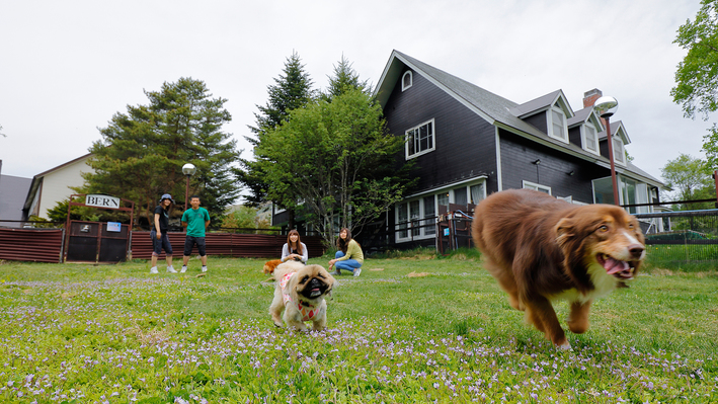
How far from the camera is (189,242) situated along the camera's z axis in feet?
33.8

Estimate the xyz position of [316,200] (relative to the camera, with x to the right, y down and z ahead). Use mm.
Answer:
(-2082, -50, 19812)

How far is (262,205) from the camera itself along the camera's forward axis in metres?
26.7

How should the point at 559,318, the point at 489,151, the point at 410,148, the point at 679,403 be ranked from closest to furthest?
1. the point at 679,403
2. the point at 559,318
3. the point at 489,151
4. the point at 410,148

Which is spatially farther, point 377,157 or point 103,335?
point 377,157

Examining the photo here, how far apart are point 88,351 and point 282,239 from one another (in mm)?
19180

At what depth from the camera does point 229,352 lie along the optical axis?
10.2 ft

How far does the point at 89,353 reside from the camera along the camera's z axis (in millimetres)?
3141

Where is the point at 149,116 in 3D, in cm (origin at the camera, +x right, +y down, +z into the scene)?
(-1527, -620, 2948)

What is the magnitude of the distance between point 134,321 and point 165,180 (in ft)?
89.0

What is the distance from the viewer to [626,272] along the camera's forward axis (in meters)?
2.53

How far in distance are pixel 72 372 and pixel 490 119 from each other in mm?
16825

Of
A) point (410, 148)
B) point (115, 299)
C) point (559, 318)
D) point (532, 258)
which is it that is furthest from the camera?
point (410, 148)

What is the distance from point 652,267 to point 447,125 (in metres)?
11.1

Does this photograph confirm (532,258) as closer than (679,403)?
No

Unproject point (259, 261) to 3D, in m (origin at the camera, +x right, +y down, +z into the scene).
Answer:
(-4.33, 2.61, 17.66)

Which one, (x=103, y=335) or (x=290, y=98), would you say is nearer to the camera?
(x=103, y=335)

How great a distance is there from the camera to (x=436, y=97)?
2003 centimetres

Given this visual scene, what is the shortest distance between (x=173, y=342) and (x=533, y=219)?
315 centimetres

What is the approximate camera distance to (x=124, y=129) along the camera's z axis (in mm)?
29203

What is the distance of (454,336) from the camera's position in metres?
3.81

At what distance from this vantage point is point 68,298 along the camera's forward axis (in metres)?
5.91

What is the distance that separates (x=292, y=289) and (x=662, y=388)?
3.00 metres
